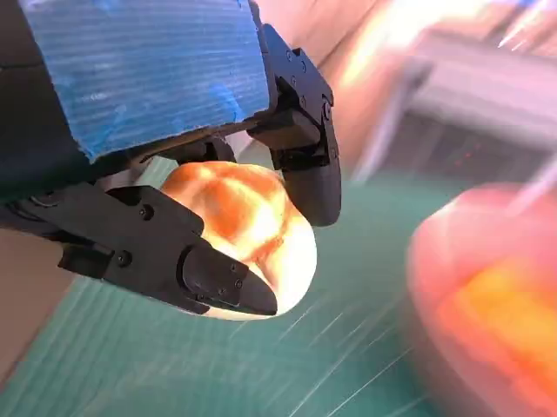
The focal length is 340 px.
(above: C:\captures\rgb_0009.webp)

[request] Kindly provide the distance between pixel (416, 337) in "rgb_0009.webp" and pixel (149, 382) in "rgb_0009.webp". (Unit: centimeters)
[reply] About 21.1 centimetres.
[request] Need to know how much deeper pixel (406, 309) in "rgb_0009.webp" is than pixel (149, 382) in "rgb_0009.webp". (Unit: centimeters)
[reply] About 8.0 centimetres.
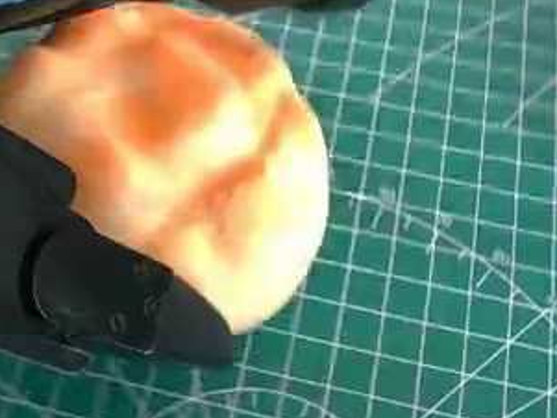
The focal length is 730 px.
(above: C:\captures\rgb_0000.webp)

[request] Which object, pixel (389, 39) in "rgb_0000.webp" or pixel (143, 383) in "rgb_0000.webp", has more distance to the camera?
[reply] Pixel (389, 39) in "rgb_0000.webp".
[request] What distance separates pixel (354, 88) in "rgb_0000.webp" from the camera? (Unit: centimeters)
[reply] About 20.1 centimetres.
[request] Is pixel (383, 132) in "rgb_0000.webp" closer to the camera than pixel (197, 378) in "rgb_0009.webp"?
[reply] Yes.
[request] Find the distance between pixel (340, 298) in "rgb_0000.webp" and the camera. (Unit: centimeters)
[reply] About 17.5 centimetres.
